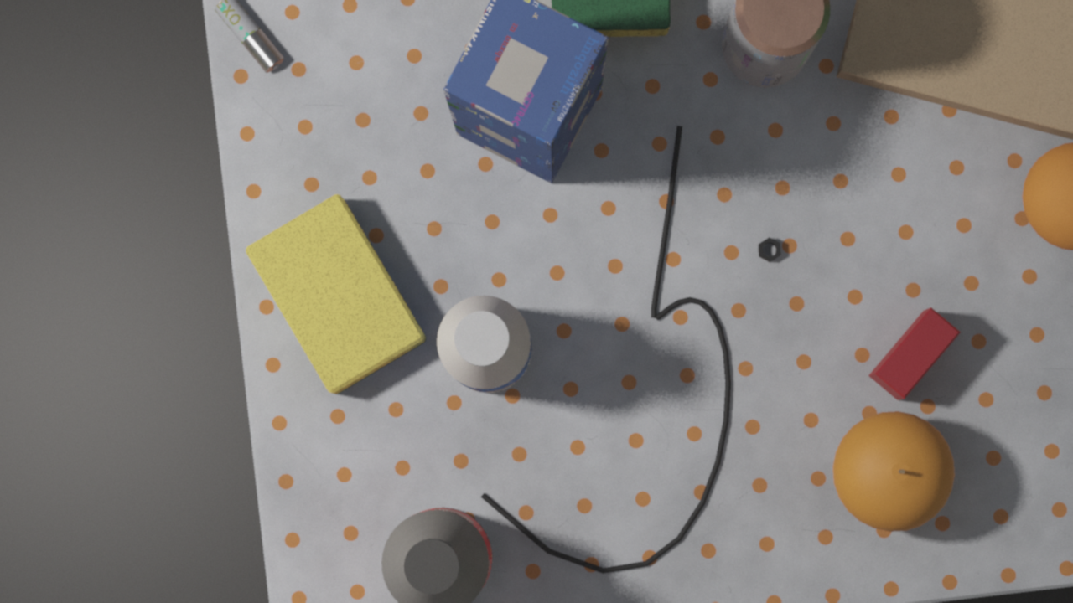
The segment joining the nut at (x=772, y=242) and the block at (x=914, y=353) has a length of 0.1 m.
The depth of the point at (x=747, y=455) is 1.6 m.
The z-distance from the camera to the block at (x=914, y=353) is 1.6 m.
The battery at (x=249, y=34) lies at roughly 1.6 m from the camera.
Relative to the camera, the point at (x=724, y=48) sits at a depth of 1.6 m.
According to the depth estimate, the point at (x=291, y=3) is 1.7 m from the camera.
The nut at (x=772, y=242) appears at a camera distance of 1.6 m.
